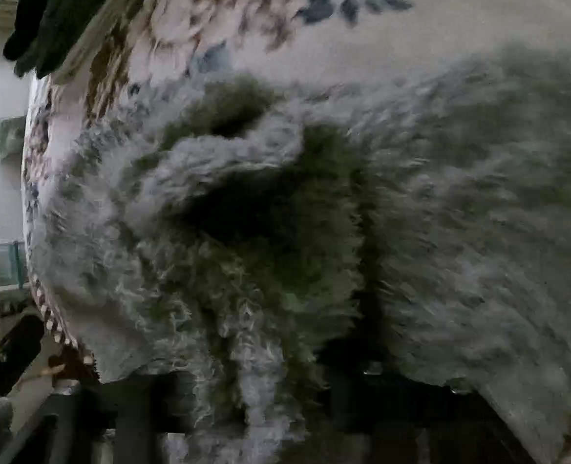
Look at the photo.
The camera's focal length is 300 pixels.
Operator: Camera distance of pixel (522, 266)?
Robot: About 9.2 cm.
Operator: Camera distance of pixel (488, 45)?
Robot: About 10.0 cm.
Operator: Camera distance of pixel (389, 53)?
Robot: About 12.8 cm.
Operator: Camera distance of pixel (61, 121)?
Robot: About 39.1 cm.
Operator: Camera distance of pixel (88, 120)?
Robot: About 31.8 cm.
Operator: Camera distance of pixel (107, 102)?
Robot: About 28.4 cm.
